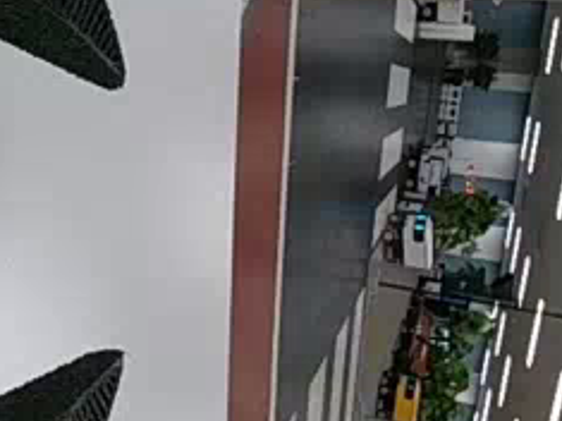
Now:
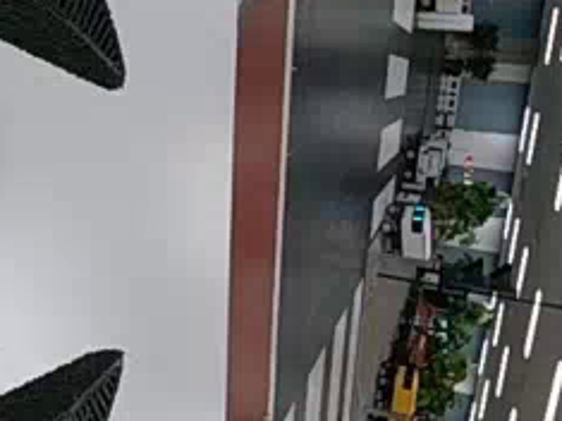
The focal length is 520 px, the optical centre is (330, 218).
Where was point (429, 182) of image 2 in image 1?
[430, 192]
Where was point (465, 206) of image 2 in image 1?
[466, 215]
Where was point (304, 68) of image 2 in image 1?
[306, 77]
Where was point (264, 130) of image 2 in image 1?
[266, 139]
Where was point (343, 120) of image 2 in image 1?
[344, 129]
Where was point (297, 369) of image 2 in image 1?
[299, 379]
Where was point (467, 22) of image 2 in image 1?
[468, 32]
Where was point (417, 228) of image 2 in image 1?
[419, 237]
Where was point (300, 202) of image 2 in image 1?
[301, 211]
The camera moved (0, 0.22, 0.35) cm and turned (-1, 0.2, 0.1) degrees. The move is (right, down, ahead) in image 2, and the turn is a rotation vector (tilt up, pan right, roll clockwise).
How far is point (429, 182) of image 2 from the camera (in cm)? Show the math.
Match in image 1: (430, 192)
Lens distortion: small
With the camera's turn undone = (430, 192) rotated by (1, -0.2, -0.1) degrees = (428, 183)
Disparity in x = 428 - 429 = -1 px, too small to triangulate
Estimated depth ~ 967.1 cm
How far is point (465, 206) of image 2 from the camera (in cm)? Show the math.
Match in image 1: (466, 215)
Lens distortion: small
With the camera's turn undone = (466, 215) rotated by (1, -0.2, -0.1) degrees = (464, 206)
Disparity in x = 464 - 465 = -1 px, too small to triangulate
Estimated depth ~ 940.3 cm
